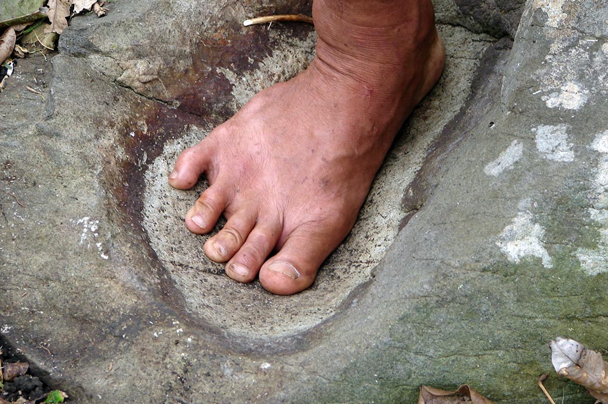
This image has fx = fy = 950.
Check which of the small stick at (278,19) and pixel (553,194) is farther from the camera.
Answer:
The small stick at (278,19)
Is pixel (33,146) nearer to the point the photo was taken from than pixel (548,337)? Reply YES or NO.
Answer:
NO
What's the distance from my viewpoint to pixel (505,220)? No need to be exact. Say it as you would aloud.
Answer:
Four hundred fifty-two millimetres
